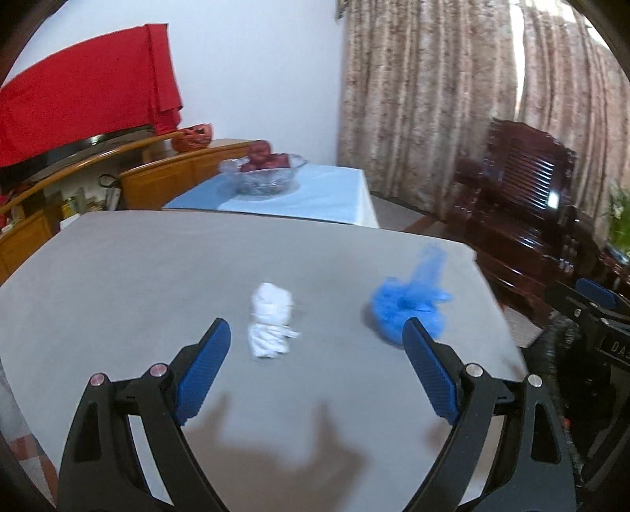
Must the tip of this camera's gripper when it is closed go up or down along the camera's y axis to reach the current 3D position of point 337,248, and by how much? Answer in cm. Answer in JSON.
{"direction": "up", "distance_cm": 5.3}

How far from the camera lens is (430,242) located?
460 mm

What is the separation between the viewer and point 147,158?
90.0 cm

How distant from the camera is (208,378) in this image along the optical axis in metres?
0.082

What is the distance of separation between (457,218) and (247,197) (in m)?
1.010

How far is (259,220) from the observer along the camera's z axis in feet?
1.674

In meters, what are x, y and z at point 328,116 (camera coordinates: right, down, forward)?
(0.106, -1.437, 2.154)

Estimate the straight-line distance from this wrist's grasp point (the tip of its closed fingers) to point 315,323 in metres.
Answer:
0.159

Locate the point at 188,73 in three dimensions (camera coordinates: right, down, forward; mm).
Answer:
(-827, -1192, 1041)

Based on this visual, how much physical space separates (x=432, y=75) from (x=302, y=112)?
3.931ft

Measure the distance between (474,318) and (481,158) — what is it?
175.7 cm

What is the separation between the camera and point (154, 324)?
10.09 inches

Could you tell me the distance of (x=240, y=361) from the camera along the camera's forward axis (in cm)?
23.2

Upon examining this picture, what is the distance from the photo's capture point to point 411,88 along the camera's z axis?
1572 millimetres

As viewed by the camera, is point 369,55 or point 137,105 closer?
point 137,105

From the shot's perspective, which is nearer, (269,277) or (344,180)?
(269,277)

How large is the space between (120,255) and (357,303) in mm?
471

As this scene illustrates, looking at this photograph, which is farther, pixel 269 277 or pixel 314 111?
pixel 314 111

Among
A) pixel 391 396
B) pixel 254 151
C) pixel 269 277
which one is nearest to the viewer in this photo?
pixel 391 396

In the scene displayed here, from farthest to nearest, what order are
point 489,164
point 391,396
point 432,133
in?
point 432,133 → point 489,164 → point 391,396

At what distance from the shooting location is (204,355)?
82mm

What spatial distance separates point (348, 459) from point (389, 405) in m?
0.067

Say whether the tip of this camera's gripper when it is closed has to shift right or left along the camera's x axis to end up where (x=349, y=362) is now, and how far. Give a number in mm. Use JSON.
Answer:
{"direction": "right", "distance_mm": 34}

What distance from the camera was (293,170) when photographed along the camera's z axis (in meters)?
0.608

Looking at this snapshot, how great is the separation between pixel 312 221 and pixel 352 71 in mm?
2282

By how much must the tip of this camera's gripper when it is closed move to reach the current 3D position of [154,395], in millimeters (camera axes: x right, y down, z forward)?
(-50, 7, -77)

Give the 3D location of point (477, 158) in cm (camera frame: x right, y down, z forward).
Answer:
(123.2, -77.2, 145.1)
